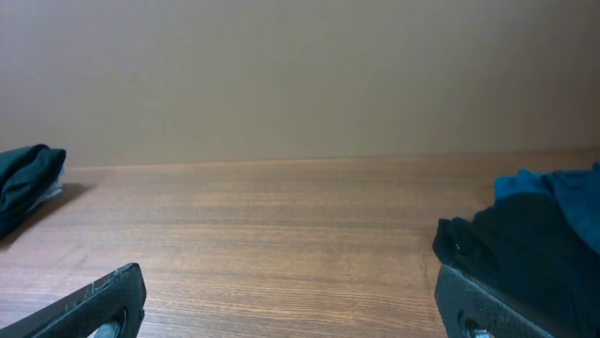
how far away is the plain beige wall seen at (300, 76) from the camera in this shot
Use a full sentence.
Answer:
From where the picture was taken, the plain beige wall seen at (300, 76) is about 0.564 m away.
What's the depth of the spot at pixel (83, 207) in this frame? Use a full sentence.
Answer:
The camera is separated from the spot at pixel (83, 207) by 0.553 m.
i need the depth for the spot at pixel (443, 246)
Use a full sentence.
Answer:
The spot at pixel (443, 246) appears at a camera distance of 0.343 m.
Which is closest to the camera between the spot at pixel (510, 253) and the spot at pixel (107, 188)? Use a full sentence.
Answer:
Between the spot at pixel (510, 253) and the spot at pixel (107, 188), the one that comes first in depth is the spot at pixel (510, 253).
